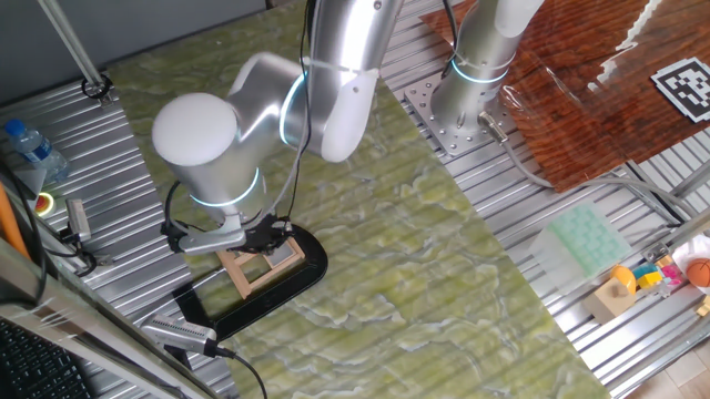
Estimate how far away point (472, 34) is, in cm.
100.0
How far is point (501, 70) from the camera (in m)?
1.066
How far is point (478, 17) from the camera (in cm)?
96.6
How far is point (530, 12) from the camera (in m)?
0.937
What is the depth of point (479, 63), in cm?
104.0
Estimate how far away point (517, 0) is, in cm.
87.8
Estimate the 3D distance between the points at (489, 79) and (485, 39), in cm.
11.2
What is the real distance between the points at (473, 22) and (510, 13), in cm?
9.4
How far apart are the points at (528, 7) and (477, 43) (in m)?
0.120
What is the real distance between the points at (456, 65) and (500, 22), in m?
0.170
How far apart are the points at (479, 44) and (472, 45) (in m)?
0.019
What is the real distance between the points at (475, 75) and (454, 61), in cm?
5.9
